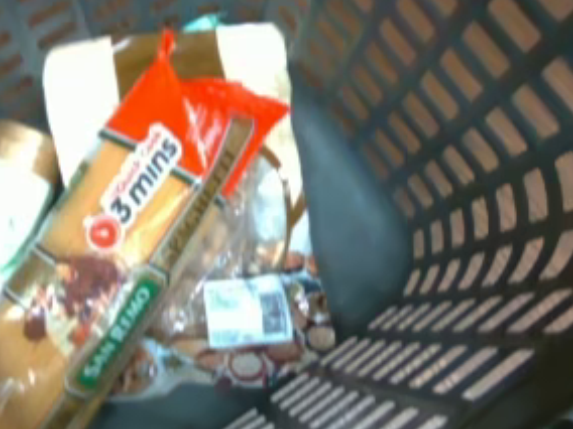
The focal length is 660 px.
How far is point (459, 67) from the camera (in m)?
0.304
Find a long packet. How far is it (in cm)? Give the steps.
Position in the image: (49, 353)
Edges: (20, 268), (138, 342)
Apparent span = √((138 − 20)² + (342 − 268)²) = 139 px
Real span ≈ 7.5 cm
Depth = focal length × real span ÷ apparent span = 660 × 7.5 ÷ 139 = 35.6 cm
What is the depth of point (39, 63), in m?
0.376
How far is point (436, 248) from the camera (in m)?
0.384
